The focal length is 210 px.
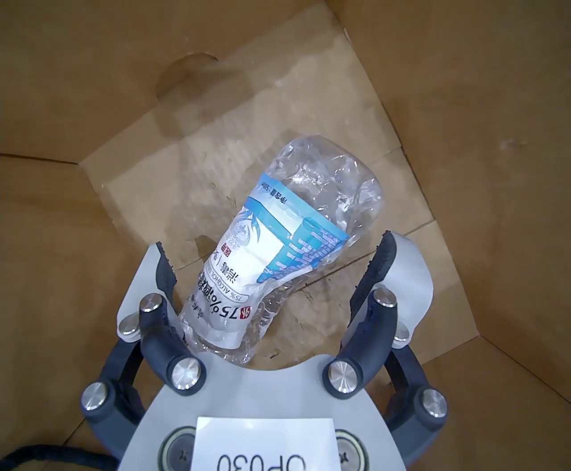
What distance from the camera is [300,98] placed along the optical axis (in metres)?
0.144

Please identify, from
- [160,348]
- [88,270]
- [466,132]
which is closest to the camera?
[160,348]

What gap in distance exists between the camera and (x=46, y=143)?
0.401ft

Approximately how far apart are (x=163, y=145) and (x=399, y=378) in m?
0.184

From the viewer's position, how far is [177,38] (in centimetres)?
10.6

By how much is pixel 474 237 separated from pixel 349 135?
0.102 metres

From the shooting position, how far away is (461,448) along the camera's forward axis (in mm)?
111

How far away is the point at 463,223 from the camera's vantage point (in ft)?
0.413

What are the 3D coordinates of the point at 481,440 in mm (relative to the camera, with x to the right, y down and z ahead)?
(126, 127, 109)

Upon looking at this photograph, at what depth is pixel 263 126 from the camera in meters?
0.148

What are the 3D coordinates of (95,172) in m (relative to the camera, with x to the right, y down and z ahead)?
(-0.132, -0.042, 0.159)

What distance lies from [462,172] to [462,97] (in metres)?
0.039

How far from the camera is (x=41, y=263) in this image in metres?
0.108

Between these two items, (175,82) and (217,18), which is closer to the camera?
(217,18)

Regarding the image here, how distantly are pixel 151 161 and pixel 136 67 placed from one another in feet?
0.200

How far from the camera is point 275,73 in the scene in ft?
0.464

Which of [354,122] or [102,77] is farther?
[354,122]
